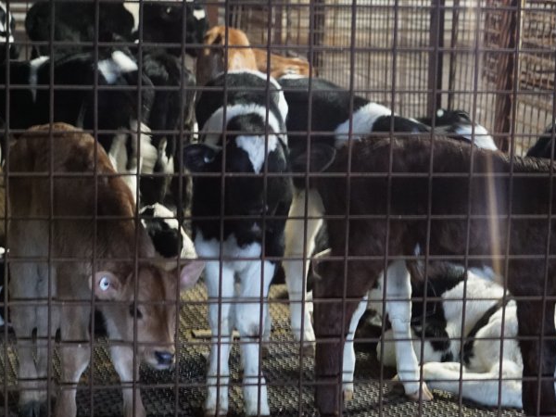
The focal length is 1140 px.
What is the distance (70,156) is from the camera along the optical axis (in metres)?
5.41

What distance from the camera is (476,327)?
20.8 feet

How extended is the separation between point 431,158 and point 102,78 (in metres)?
3.92

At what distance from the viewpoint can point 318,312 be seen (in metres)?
5.42

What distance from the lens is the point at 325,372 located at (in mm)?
5322

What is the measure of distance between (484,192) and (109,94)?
3.14 m

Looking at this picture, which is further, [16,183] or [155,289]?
[16,183]

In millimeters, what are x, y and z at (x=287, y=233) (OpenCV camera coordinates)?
(59, 148, 6868)

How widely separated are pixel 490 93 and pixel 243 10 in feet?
28.9

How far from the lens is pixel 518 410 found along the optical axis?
5.86 meters

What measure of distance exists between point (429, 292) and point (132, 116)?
226 cm

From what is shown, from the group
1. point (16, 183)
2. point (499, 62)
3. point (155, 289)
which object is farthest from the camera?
point (499, 62)

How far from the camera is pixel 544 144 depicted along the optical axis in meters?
7.18

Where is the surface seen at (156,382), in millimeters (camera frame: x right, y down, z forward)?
(-666, 949, 6214)

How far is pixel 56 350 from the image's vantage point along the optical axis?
639 cm

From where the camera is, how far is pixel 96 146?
4007 mm

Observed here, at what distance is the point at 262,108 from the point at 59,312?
147 centimetres

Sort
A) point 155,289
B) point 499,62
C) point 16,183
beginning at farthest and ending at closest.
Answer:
point 499,62, point 16,183, point 155,289

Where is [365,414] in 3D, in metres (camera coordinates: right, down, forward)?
(0.45, 1.05, 5.83)

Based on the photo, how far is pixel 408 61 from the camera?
1393 centimetres

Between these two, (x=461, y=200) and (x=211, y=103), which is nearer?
(x=461, y=200)

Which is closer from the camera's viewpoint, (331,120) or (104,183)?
(104,183)

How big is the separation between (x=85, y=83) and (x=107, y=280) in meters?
3.07
